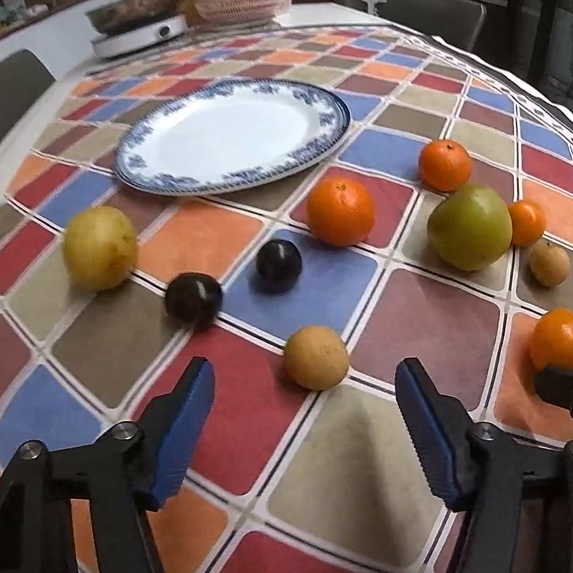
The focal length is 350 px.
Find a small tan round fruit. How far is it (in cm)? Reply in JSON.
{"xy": [315, 356], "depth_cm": 13.8}
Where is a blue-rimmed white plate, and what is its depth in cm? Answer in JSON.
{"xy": [234, 134], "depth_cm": 29.2}
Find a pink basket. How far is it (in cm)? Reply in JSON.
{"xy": [256, 3], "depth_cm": 59.9}
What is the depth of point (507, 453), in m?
0.063
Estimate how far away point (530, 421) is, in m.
0.130
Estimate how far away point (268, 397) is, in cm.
14.8
